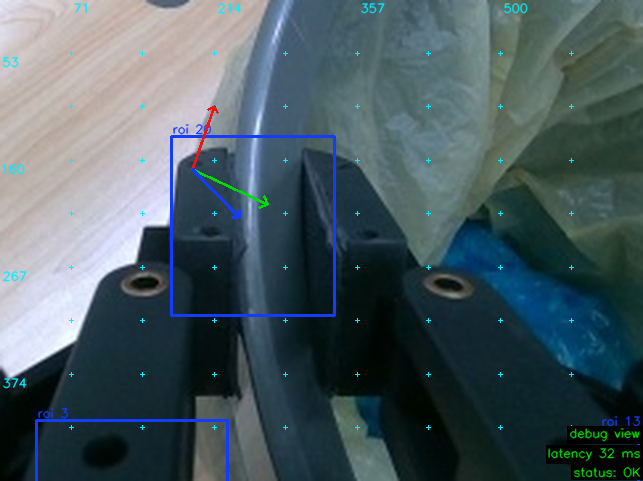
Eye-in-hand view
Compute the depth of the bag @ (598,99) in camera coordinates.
The depth is 0.232 m.

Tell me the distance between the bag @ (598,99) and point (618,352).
That's roughly 0.129 m.

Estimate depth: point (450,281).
Depth: 0.083 m.

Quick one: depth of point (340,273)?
Its depth is about 0.083 m.

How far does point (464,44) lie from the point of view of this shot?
Roughly 0.184 m.

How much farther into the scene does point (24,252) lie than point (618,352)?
Point (24,252) is 0.066 m farther back.

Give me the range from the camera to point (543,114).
Around 0.231 m.

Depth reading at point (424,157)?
It's 0.203 m away.

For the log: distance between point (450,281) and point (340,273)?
That's roughly 0.015 m.

